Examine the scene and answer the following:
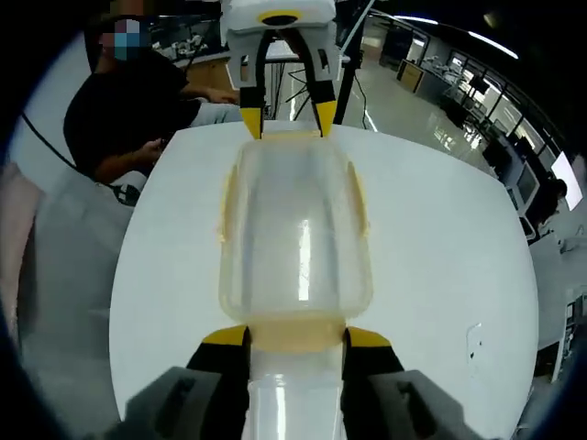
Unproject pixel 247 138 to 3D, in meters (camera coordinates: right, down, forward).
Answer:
(-0.094, -0.187, 0.337)

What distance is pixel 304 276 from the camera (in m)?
0.18

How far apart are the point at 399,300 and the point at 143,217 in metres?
0.41

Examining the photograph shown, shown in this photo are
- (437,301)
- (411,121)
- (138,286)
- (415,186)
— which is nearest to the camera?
(138,286)

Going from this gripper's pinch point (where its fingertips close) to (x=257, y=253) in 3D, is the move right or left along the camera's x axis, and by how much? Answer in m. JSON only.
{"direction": "left", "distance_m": 0.048}

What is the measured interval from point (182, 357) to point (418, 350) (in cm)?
30.4

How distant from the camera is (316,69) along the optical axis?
0.12 meters

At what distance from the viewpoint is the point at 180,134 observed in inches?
13.74

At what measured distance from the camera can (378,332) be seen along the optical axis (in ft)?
0.66

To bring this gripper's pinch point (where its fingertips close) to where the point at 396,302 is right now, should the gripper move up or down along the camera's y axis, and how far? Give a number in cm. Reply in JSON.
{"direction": "down", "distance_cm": 3.5}

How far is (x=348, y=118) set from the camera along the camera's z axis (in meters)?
1.64

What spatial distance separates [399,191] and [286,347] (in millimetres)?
313

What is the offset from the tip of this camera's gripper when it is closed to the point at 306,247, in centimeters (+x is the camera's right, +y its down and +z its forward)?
(0.0, -4.2, 6.0)

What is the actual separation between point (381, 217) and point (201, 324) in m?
0.29

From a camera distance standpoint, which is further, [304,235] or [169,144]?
[169,144]

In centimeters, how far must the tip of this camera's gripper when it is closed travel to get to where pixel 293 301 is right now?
4.6

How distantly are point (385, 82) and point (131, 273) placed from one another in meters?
4.33

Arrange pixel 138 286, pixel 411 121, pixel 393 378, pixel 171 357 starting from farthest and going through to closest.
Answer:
1. pixel 411 121
2. pixel 138 286
3. pixel 171 357
4. pixel 393 378

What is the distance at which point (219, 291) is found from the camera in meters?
0.21

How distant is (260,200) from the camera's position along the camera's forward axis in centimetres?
20.0

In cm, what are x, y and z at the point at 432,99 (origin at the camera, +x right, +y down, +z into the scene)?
(284.0, -278.9, 247.3)

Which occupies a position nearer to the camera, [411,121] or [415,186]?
[415,186]

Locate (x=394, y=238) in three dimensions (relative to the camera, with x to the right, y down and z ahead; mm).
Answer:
(148, 7, 260)

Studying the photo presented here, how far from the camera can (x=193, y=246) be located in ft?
0.77

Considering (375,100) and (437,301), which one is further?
(375,100)

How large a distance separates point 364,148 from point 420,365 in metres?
0.40

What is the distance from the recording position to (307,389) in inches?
6.54
